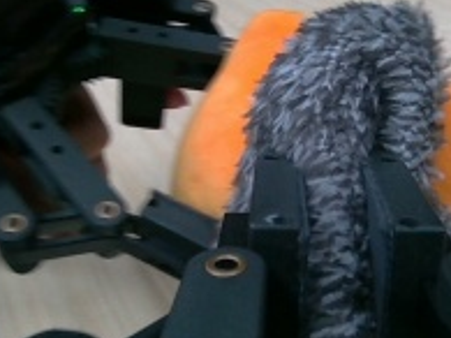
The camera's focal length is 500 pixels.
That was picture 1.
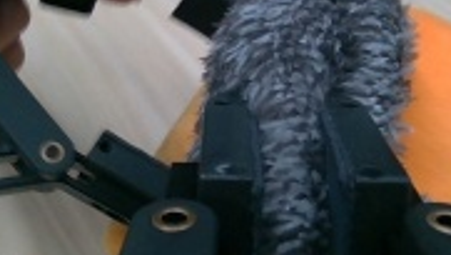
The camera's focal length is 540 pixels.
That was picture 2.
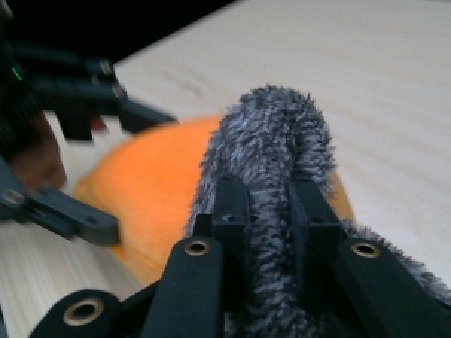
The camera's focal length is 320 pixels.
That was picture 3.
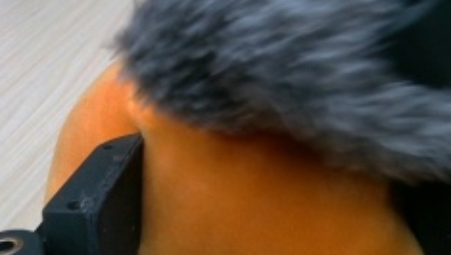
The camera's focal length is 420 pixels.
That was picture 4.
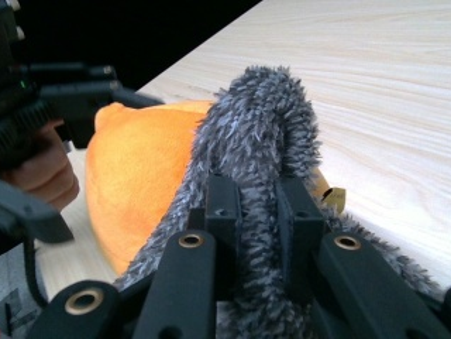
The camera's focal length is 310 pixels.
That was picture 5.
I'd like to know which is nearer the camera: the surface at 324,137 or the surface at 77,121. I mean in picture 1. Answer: the surface at 324,137
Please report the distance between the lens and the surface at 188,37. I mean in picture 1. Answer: 172mm
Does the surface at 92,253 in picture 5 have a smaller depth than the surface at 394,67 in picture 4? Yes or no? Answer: no
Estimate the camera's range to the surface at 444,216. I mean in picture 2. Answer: 71mm
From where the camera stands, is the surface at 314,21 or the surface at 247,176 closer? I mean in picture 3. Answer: the surface at 247,176
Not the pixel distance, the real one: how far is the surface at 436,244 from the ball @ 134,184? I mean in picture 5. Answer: 174mm
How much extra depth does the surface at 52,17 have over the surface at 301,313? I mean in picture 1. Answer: 92mm
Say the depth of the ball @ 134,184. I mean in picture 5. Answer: 144mm
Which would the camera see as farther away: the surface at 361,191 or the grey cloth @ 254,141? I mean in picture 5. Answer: the surface at 361,191
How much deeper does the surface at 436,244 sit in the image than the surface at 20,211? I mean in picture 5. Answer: 56mm
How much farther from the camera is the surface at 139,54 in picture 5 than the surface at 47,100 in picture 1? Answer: 486mm
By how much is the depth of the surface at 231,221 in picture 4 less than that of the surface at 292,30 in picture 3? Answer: 377mm
